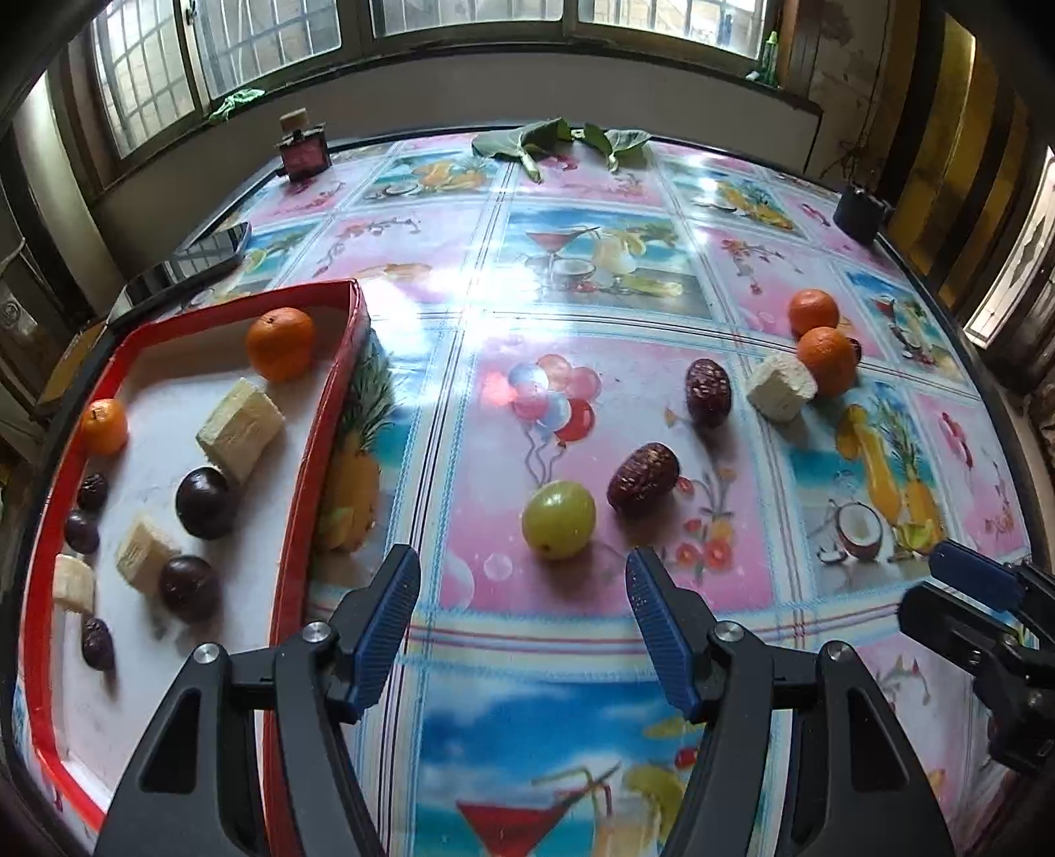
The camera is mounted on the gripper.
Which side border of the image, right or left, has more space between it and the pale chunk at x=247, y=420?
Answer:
right
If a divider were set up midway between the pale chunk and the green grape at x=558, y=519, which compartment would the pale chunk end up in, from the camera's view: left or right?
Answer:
left
